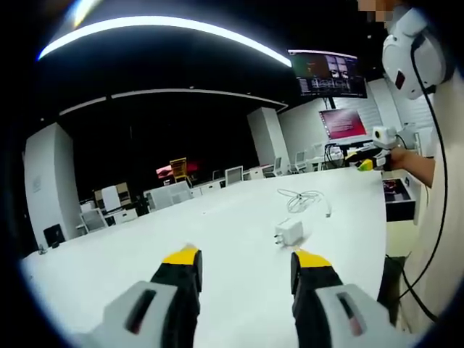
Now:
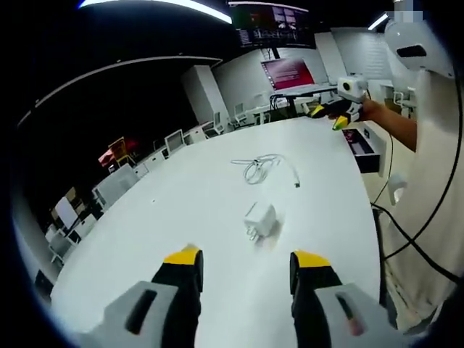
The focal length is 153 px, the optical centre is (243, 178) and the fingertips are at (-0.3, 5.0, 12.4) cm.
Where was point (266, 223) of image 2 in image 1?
[292, 233]
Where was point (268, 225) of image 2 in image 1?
[294, 236]
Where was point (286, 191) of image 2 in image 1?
[318, 219]
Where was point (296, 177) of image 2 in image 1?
[329, 209]
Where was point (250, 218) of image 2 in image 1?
[280, 226]
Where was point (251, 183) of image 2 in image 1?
[292, 211]
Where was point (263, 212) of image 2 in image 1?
[292, 223]
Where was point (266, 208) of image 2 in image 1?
[295, 222]
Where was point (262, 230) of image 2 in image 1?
[287, 237]
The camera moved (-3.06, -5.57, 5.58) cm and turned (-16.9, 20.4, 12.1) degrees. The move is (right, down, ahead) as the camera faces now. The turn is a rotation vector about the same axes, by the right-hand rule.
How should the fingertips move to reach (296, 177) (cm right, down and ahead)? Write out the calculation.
Same point in image 1: (329, 209)
Lens distortion: too large to triangulate
Estimated depth ≈ 31.3 cm
Right of the camera ≈ 11.2 cm
Down from the camera ≈ -0.3 cm
From the fingertips = (right, down, depth) − fingertips = (11.2, -0.3, 31.3) − (-0.3, 5.0, 12.4) = (11.5, -5.3, 18.9) cm
Would closing now pinch that exact spot? no
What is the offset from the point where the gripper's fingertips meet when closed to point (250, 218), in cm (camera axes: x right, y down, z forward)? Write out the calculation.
Same point in image 1: (280, 226)
Lens distortion: small
Corrected for the turn = (280, 226) rotated by (16.9, -20.4, -12.1) degrees = (228, 176)
Parallax in y = 176 − 218 = -42 px
Pixels from centre = 176 − 178 = -2 px
Depth = (focal length × move down − pixels from centre × move ahead) / parallax = (153 × (-5.57) − (-2) × 5.58) / (-42) = (-852.21 − (-11.16)) / (-42) = -841.05 / (-42) = 20.0 cm
Right of the camera = (x − centre x) × depth / focal length = (250 − 243) × 20.0 / 153 = 0.9 cm
Down from the camera = (y − centre y) × depth / focal length = (218 − 178) × 20.0 / 153 = 5.2 cm
From the fingertips = (right, down, depth) − fingertips = (0.9, 5.2, 20.0) − (-0.3, 5.0, 12.4) = (1.2, 0.2, 7.6) cm
Would closing now pinch that exact spot? no
